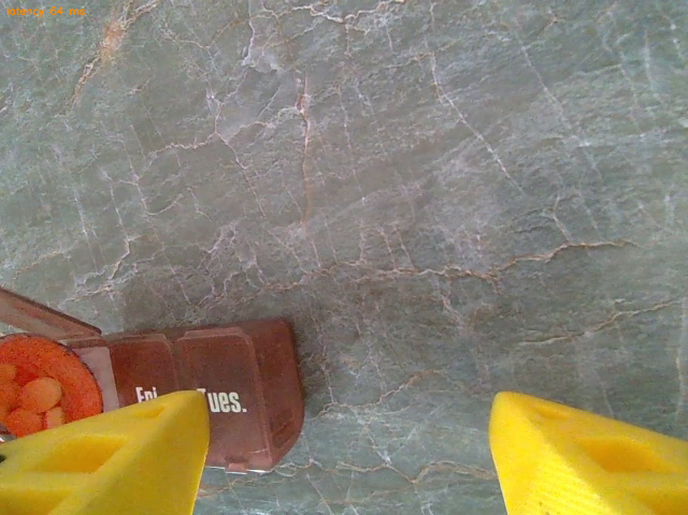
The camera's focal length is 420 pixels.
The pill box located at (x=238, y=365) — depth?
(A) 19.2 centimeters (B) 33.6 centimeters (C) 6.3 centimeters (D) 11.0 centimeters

D

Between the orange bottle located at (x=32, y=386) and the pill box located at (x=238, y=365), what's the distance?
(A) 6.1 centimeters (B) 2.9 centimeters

A

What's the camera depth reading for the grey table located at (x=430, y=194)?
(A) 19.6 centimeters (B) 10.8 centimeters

B

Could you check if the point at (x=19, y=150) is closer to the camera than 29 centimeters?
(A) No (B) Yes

B

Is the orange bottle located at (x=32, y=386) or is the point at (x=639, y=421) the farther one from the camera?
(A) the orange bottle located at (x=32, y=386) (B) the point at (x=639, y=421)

A

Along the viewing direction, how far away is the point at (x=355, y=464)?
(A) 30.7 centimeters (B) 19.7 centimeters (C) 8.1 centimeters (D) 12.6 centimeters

D

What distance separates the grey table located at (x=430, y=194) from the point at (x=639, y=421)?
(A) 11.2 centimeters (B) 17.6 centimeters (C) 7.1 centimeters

C

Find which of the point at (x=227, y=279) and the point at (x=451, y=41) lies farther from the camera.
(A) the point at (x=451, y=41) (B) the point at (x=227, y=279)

B

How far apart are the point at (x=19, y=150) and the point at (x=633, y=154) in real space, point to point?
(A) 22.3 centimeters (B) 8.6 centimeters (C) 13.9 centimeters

A

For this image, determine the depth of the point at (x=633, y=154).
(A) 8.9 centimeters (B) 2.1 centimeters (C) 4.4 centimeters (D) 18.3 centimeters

A

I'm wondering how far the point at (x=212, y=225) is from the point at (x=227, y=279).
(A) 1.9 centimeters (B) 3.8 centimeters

A

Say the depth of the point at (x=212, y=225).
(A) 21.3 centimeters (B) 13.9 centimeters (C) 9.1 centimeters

B

